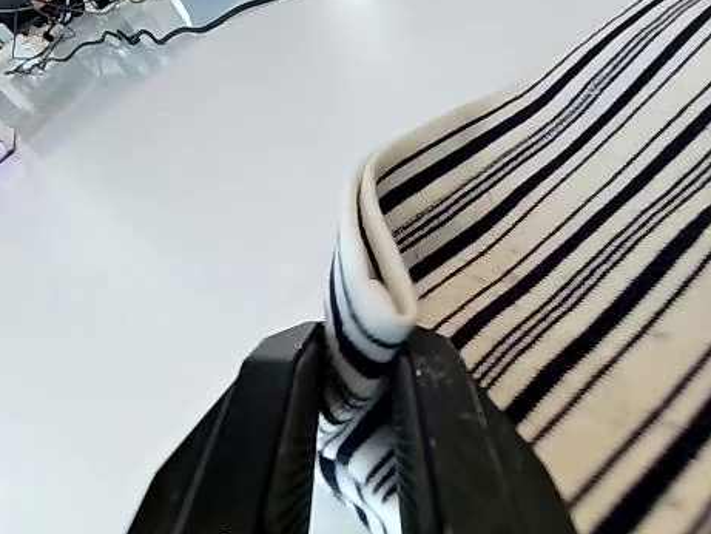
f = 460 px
1. Can you estimate how far the surface at (571,50) is from the surface at (392,432)?
[a] 0.32 meters [b] 0.08 meters [c] 0.16 meters
c
2. how much behind the surface at (676,190) is the surface at (571,50)
[a] 0.05 meters [b] 0.11 meters
a
3. Estimate how far from the lens the surface at (392,432) is.
[a] 0.09 meters [b] 0.17 meters [c] 0.03 meters [d] 0.05 meters
a
4. For the log: distance between the surface at (372,258) and the surface at (170,53)?
[a] 0.49 meters [b] 0.16 meters [c] 0.28 meters [d] 0.09 meters
a
